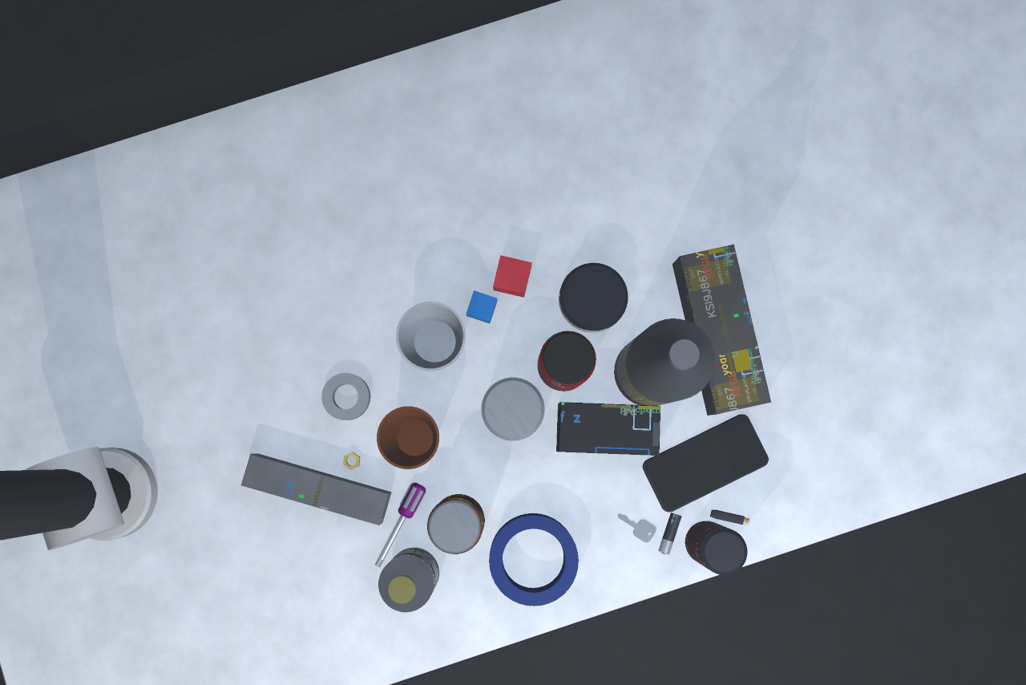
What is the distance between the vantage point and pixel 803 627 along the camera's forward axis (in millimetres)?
2376

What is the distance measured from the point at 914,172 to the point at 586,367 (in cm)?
51.9

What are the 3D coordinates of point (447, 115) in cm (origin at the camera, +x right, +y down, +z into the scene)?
(-8.4, -29.0, 155.1)

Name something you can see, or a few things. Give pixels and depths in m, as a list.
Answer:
- bottle (665, 363): 1.242 m
- key (640, 528): 1.506 m

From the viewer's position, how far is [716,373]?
1.46 metres

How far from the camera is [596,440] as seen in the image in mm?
1442

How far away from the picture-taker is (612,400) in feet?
4.99

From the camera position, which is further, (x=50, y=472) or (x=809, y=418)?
(x=809, y=418)

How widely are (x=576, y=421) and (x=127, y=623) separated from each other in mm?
611

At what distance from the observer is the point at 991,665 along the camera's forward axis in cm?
237.1

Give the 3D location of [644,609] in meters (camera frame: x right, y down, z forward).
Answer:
(0.257, 0.523, 2.378)

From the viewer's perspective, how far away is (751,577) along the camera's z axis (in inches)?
93.84

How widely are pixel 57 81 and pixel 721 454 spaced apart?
1660mm

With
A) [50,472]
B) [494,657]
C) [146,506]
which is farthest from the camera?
[494,657]

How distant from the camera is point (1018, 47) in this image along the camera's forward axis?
156.0cm

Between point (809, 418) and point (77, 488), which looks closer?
point (77, 488)

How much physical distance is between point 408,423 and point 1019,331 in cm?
77.9

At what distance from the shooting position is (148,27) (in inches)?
97.22
